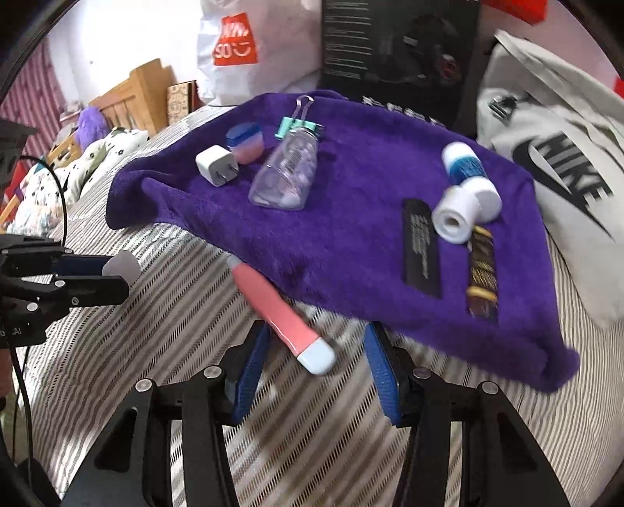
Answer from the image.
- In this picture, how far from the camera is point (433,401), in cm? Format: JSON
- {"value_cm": 6.0}
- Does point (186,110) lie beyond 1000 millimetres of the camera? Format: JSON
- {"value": false}
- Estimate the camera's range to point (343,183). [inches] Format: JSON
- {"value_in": 7.3}
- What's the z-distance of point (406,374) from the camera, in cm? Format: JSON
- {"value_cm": 7.5}
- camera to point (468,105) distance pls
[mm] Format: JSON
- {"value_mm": 215}
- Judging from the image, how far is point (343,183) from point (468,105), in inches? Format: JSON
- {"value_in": 9.0}
